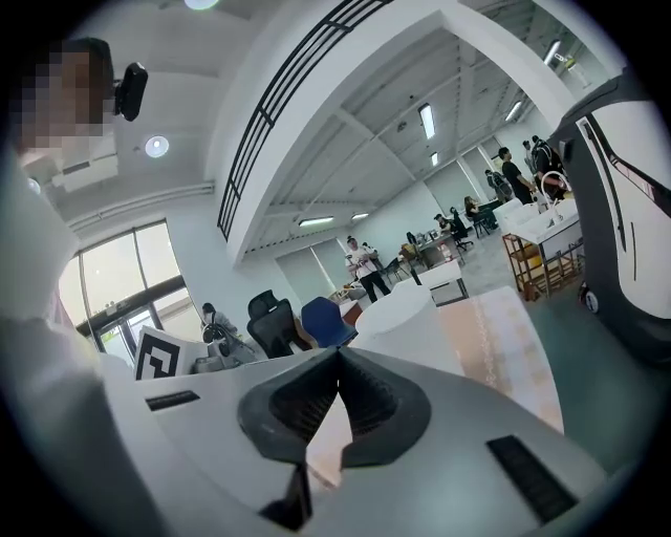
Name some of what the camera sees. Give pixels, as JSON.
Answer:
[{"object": "kettle", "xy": [404, 316]}]

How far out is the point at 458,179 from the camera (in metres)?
3.814

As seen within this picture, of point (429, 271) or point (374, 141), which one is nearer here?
point (429, 271)

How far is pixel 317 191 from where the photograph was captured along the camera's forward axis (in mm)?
3103

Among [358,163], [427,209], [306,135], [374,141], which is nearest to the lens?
[306,135]

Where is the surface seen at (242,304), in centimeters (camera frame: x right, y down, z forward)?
(-232.8, 88.3, 348.7)

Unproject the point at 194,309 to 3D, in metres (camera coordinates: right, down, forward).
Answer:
(-3.238, 0.934, 2.795)

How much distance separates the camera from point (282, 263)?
4417 millimetres

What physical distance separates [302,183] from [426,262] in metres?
3.233

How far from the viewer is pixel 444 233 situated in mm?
3354

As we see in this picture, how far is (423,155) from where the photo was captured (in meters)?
3.645

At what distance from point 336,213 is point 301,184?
6.128 ft

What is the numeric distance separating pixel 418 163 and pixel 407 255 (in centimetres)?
285.7

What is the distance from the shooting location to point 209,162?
271.8 centimetres

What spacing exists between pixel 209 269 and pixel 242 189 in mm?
2124

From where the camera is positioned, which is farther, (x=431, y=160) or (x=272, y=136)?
(x=431, y=160)

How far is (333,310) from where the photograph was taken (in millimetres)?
1740

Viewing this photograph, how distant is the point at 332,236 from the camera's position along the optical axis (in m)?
5.697
